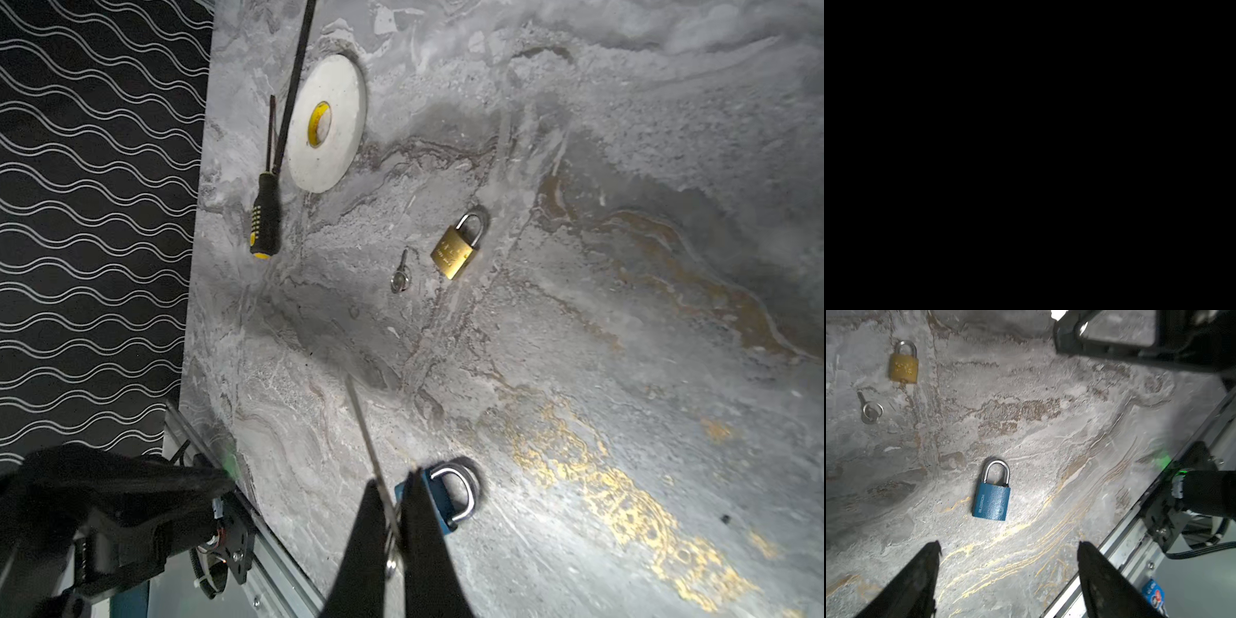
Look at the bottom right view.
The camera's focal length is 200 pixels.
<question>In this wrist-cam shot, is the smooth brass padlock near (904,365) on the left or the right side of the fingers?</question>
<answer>left</answer>
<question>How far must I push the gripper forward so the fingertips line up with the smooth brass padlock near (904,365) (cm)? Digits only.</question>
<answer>15.3</answer>
